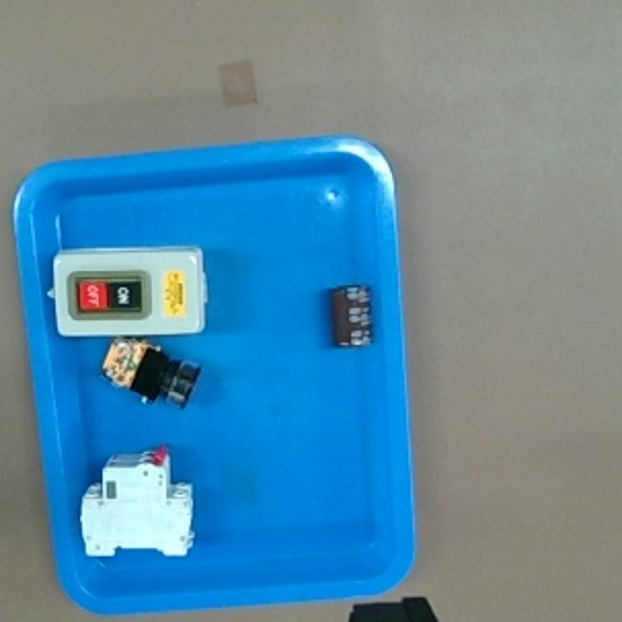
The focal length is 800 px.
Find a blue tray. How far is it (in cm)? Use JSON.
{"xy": [280, 438], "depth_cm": 60.1}
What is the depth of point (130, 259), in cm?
53.3
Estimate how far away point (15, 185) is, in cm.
57.7
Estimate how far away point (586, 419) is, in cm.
59.4
